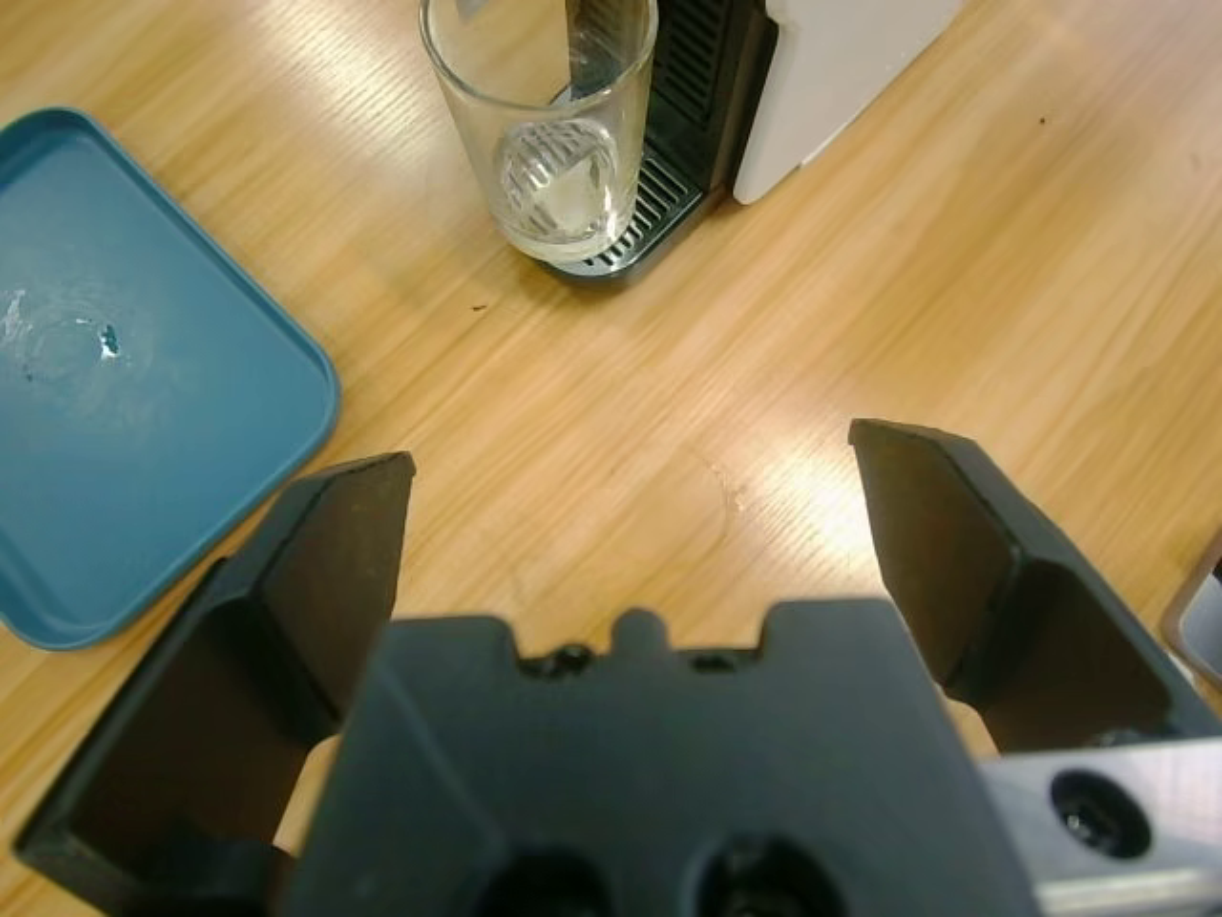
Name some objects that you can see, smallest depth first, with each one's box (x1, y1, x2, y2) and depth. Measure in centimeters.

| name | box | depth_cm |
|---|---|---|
| clear drinking glass | [420, 0, 657, 262] | 20.6 |
| black and white coffee machine | [550, 0, 962, 283] | 21.2 |
| blue tray | [0, 109, 338, 650] | 25.3 |

